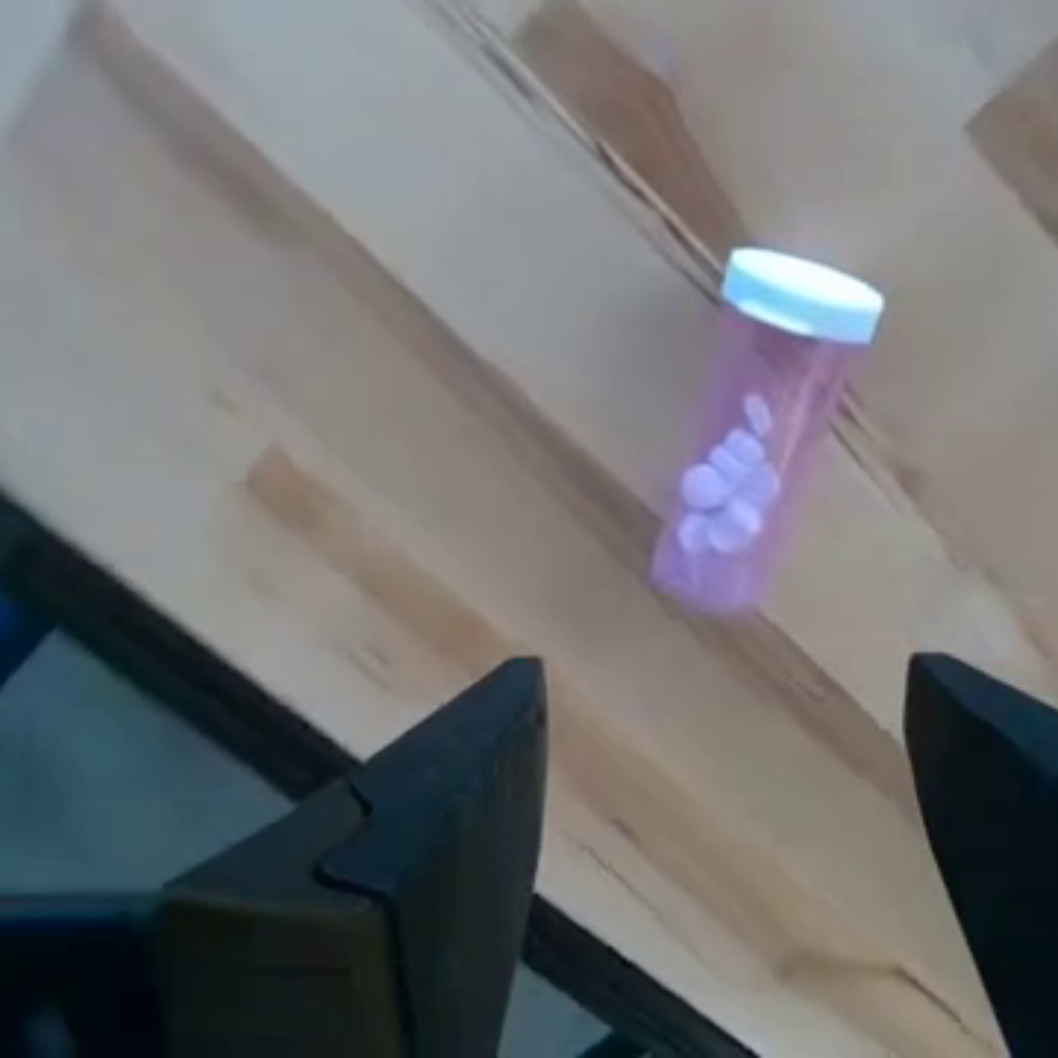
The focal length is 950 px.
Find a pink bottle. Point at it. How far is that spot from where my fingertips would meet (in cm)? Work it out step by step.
Where the fingertips would meet: at (740, 692), depth ≈ 10.9 cm
Pink bottle: at (742, 445), depth ≈ 17.9 cm
Forward = object depth − fingertip depth = 17.9 − 10.9 = 7.0 cm
Right of the fingertips ≈ 0.7 cm
Down from the fingertips ≈ -3.4 cm
Total distance = √(forward² + right² + down²) = √(7.0² + 0.7² + (-3.4)²) = 7.8 cm
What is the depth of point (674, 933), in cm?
23.7
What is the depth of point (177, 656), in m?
0.210
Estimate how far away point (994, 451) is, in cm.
18.1
